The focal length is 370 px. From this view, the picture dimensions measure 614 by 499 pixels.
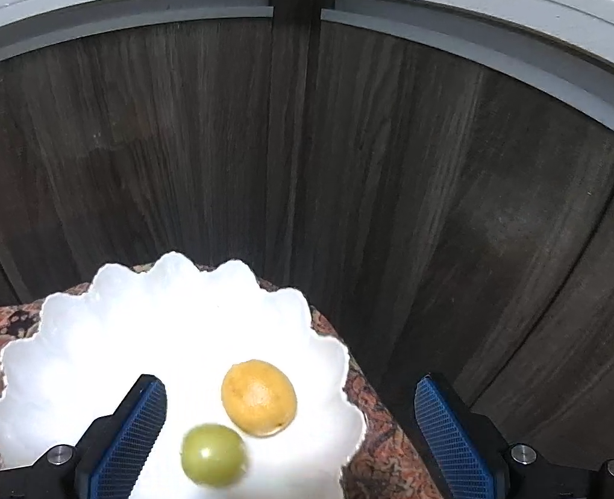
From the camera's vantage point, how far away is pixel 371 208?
1.279 ft

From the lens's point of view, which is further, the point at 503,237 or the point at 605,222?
the point at 503,237

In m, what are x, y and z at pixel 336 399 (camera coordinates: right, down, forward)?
(0.022, 0.106, 0.247)

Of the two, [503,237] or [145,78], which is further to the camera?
[145,78]

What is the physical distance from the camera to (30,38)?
0.252 meters

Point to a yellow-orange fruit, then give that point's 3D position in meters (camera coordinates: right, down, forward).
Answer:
(260,399), at (-0.032, 0.102, 0.238)

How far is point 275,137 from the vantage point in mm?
486

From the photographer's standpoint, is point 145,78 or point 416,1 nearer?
point 416,1

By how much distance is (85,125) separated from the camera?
34.4cm

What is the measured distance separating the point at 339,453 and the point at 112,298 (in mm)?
233

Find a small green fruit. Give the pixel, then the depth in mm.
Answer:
(213, 455), 204 mm

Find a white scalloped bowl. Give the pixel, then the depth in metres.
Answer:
(141,343), 0.304 metres

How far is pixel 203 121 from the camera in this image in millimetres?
421

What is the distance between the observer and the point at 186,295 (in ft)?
1.058

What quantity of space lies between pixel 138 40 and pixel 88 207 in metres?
0.210

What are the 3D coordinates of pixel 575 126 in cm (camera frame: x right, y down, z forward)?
(16.4, -7.8, 17.5)

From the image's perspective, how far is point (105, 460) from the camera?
0.063 meters

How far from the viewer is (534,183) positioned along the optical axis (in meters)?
0.214

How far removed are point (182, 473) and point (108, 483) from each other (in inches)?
8.17

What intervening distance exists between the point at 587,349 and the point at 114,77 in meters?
0.495
